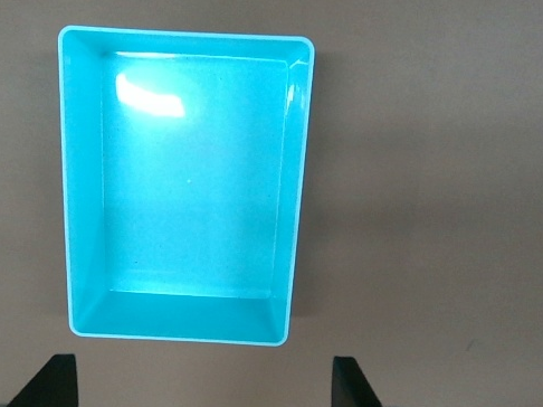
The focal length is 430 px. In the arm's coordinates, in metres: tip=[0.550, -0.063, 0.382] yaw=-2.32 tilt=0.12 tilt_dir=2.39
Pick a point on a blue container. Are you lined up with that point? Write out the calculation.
Blue container: pixel (184, 125)
Going straight down, the gripper lands at: (223, 202)
Offset right in the image ≈ -0.043 m
Offset up in the image ≈ 0.095 m
Image right, in the arm's axes = (cos(yaw), sin(yaw)) = (cos(-2.32), sin(-2.32)) = (-0.681, -0.732)
Image up, in the arm's axes = (-sin(yaw), cos(yaw)) = (0.732, -0.681)
Move = offset right × image right + offset up × image up = -0.043 × (-0.681, -0.732) + 0.095 × (0.732, -0.681) = (0.099, -0.033) m
Target = tip + move = (0.550, -0.063) + (0.099, -0.033) = (0.649, -0.096) m
Distance to move = √(0.099² + (-0.033)²) = 0.104 m
Lined up (within 0.02 m)? 0.104 ≥ 0.02, so no
